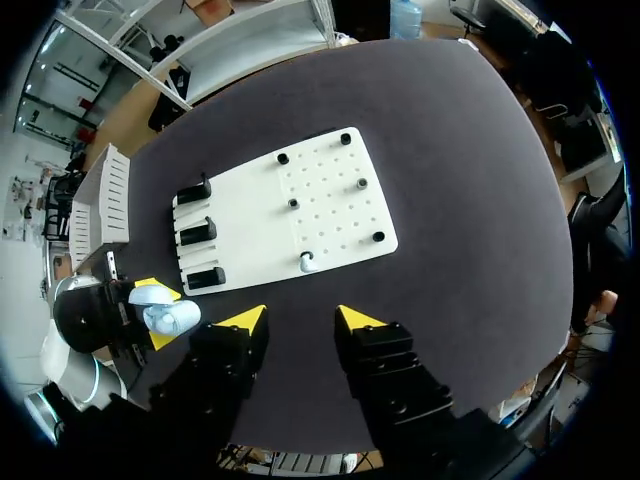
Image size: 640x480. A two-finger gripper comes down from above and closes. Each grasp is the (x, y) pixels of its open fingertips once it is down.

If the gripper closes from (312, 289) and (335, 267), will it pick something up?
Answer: No

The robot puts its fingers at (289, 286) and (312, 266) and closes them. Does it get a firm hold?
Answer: No

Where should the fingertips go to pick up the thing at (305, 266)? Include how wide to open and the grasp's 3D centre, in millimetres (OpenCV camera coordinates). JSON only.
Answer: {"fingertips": [[298, 273], [323, 254]], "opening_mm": 34, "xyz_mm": [4, 33, 225]}

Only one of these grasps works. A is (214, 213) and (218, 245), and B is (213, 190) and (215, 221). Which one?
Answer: A

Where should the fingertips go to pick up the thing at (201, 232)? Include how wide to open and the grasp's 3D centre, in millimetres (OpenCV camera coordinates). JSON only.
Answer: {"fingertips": [[203, 219], [207, 249]], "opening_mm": 42, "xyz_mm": [-138, 1, 262]}

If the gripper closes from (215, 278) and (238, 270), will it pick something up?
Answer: Yes

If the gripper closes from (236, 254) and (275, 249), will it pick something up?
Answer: No

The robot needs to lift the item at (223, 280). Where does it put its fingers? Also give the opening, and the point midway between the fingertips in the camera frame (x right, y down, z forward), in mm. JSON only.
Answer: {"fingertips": [[225, 260], [229, 289]], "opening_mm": 36, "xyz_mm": [-99, 51, 246]}

